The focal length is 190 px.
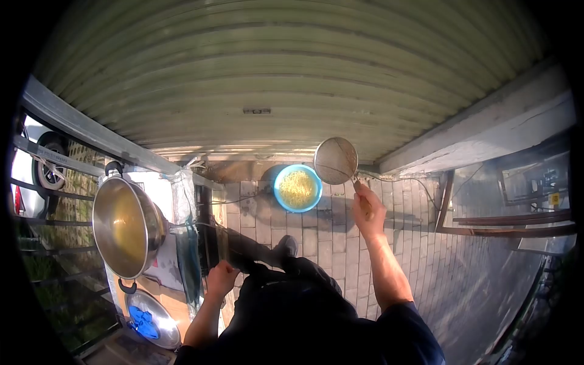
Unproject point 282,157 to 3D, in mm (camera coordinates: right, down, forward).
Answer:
(-119, -164, 1421)

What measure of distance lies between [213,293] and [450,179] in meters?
2.48

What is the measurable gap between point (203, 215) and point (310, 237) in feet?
2.76

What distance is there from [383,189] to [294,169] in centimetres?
85.9

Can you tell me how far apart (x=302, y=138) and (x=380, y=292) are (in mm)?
887

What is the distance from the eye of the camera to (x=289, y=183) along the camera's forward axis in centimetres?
143.8

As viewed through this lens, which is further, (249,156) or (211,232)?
(249,156)

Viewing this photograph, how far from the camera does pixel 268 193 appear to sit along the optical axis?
1.46 m

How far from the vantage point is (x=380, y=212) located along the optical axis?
43.3 cm

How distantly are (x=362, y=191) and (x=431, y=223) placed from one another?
5.956ft

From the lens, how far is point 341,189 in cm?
151.4

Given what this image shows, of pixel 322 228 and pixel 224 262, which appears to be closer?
pixel 224 262

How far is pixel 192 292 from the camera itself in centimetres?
57.3

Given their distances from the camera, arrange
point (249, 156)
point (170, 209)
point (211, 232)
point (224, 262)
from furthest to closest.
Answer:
point (249, 156)
point (211, 232)
point (170, 209)
point (224, 262)

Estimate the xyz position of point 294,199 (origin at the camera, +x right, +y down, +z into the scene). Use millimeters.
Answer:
(-31, 160, 1419)

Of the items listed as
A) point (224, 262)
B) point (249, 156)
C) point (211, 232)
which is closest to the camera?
point (224, 262)

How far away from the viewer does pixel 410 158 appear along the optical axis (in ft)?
4.28

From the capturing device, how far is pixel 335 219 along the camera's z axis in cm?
150.1

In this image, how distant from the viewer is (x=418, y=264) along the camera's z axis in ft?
5.10

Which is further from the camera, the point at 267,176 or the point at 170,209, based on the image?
the point at 267,176

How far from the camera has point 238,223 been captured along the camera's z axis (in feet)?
4.61

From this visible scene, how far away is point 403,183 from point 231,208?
1617mm

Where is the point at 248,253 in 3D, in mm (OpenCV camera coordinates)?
(-410, 610, 1411)
